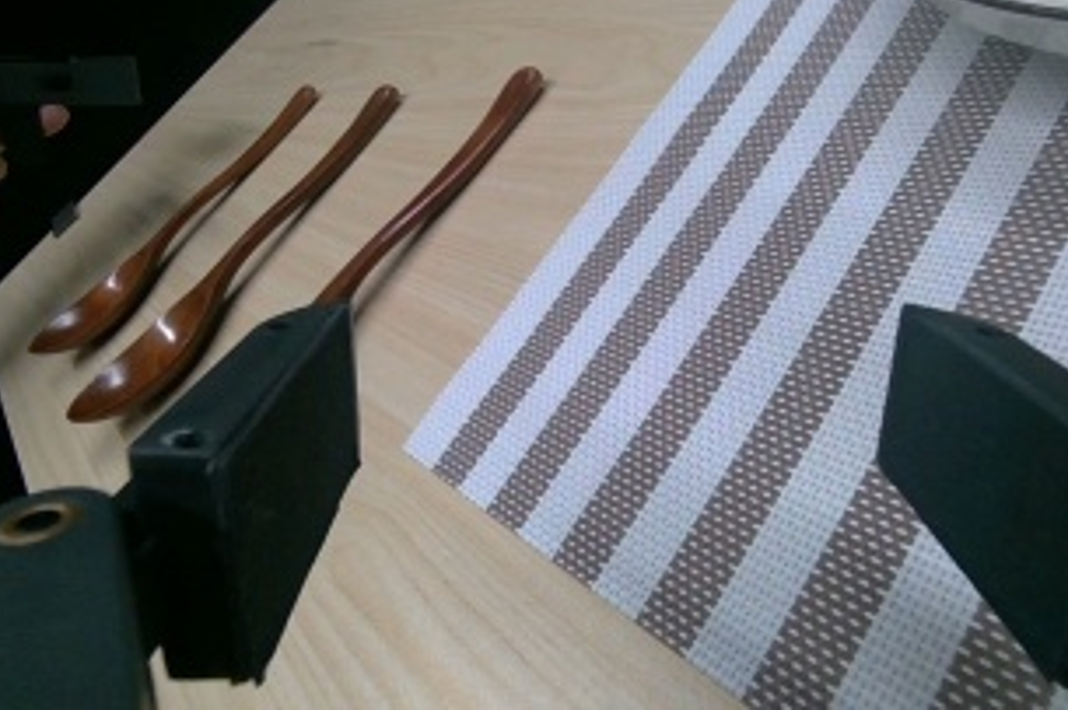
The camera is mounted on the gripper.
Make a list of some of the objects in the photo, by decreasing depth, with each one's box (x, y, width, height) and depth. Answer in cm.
1. brown wooden spoon: [28, 84, 291, 269], 34.9 cm
2. brown wooden spoon: [67, 84, 332, 339], 28.1 cm
3. brown wooden spoon: [67, 66, 476, 357], 27.9 cm

